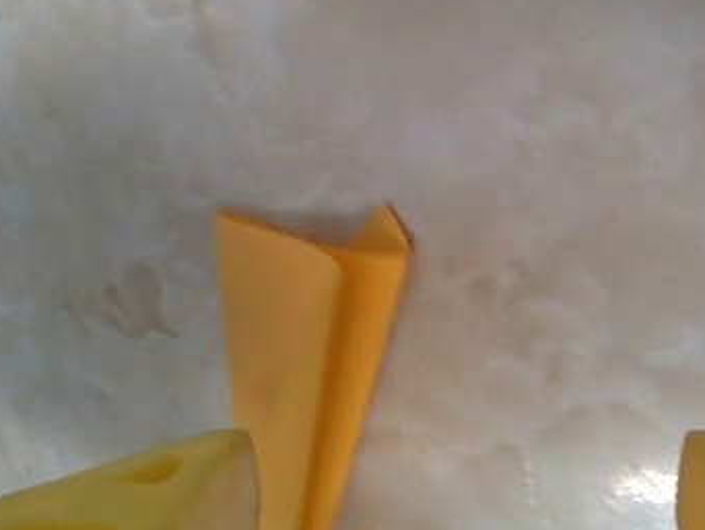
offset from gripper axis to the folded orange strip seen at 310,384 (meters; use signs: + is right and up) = [-0.042, -0.077]
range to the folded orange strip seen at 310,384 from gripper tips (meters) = 0.136
